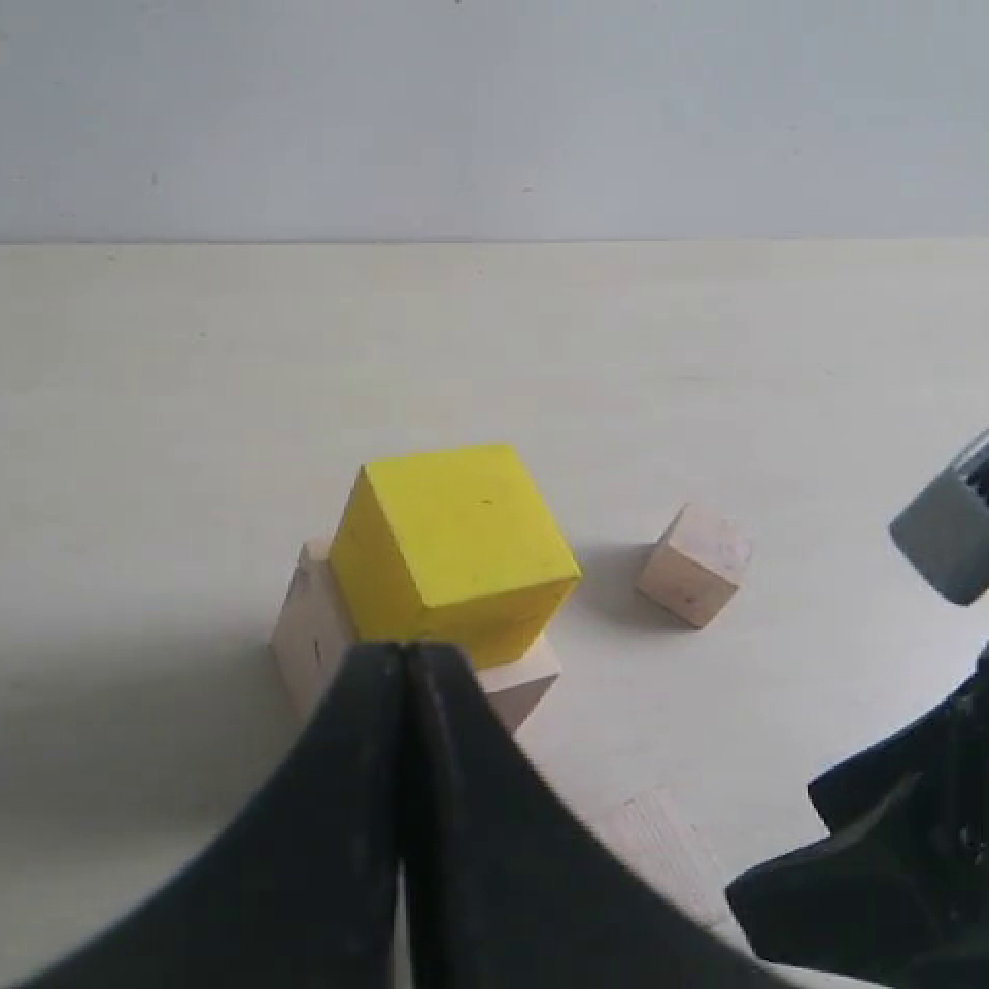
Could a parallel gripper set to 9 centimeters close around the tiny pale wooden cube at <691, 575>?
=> yes
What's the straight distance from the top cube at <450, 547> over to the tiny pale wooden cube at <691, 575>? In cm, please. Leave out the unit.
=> 21.6
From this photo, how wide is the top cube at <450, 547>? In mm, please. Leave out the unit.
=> 87
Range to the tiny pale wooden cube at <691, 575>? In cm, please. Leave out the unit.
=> 50.6
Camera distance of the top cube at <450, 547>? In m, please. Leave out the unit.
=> 0.336
